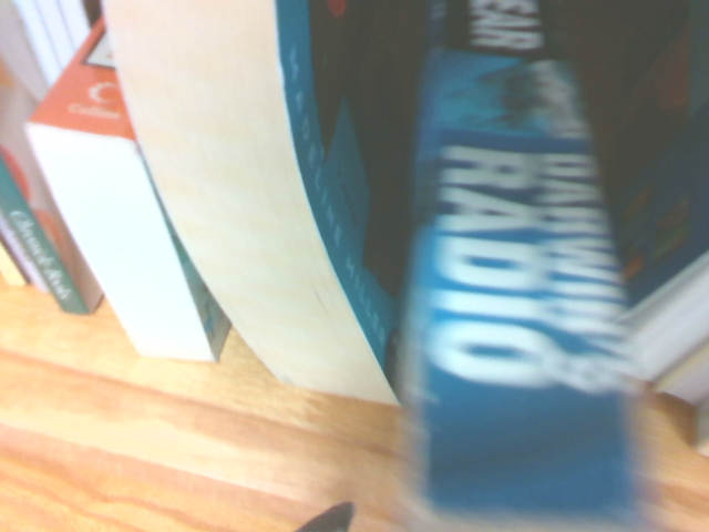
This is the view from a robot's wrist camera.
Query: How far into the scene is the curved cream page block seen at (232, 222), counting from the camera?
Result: Depth: 139 millimetres.
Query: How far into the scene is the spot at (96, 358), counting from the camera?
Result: Depth: 182 millimetres.
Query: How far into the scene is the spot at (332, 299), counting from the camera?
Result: Depth: 157 millimetres.
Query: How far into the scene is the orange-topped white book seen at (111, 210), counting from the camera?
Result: Depth: 142 millimetres.
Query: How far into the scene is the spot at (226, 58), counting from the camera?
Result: Depth: 110 millimetres.
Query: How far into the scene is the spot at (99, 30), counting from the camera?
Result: Depth: 144 millimetres.
